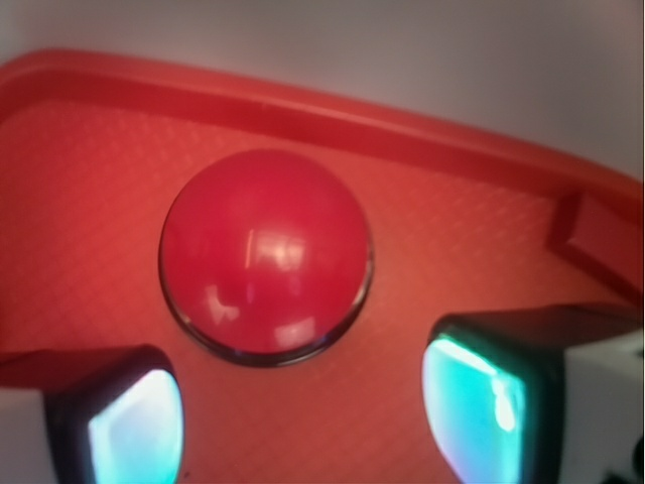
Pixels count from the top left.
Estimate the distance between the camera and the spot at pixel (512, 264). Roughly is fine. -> about 15 cm
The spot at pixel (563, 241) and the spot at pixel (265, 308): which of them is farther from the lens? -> the spot at pixel (563, 241)
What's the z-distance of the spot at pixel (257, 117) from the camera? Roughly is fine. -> about 15 cm
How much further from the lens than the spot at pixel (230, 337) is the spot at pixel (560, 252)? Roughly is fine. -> about 5 cm
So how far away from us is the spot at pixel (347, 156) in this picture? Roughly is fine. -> about 16 cm
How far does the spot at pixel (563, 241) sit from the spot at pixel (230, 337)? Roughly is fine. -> about 15 cm
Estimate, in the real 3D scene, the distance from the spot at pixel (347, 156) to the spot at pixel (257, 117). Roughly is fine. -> about 4 cm
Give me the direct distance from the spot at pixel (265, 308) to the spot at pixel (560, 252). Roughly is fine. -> about 15 cm
